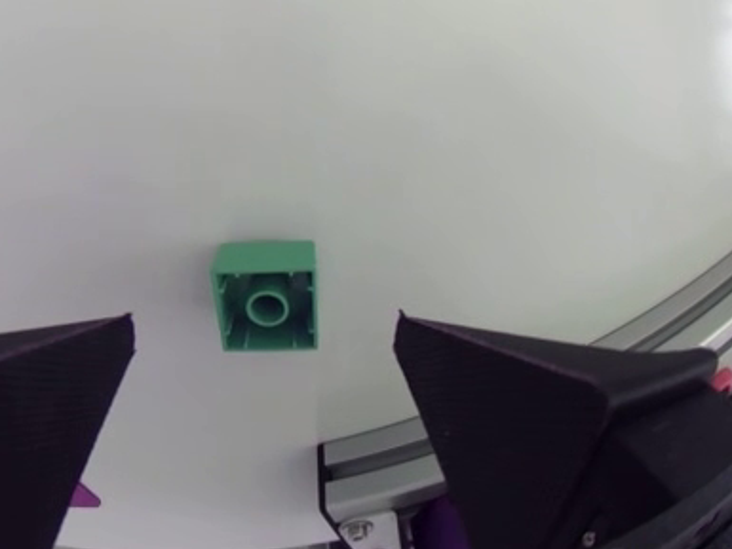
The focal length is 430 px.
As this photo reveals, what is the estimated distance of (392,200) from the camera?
18.4 cm

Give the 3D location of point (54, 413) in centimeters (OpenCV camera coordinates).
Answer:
(-5.4, 2.8, 6.1)

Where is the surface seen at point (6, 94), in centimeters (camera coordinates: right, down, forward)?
(-15.1, -7.5, 12.4)

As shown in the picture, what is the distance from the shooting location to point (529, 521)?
6.3 cm

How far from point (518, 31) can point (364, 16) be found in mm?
72

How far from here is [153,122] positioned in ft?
0.484

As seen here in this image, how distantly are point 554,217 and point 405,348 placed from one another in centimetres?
13.6

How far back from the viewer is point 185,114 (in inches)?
5.87

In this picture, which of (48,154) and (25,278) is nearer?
(48,154)

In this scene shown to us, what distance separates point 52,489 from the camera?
58 mm

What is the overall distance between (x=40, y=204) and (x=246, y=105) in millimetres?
105

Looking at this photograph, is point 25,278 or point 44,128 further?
point 25,278

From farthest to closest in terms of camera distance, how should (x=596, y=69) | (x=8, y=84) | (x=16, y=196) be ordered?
1. (x=596, y=69)
2. (x=16, y=196)
3. (x=8, y=84)

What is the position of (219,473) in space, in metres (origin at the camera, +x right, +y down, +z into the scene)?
(-0.086, 0.131, 0.245)

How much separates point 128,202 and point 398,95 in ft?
0.401

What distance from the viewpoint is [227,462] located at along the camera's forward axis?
0.788 feet

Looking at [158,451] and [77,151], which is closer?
[77,151]

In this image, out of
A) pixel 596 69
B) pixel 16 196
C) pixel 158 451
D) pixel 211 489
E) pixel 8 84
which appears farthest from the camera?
pixel 211 489

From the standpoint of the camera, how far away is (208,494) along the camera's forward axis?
252mm

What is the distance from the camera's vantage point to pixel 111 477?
0.772 feet

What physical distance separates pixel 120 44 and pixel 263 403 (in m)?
0.189

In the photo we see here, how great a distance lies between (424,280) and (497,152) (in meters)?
0.068

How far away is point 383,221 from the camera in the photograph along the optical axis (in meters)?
0.187
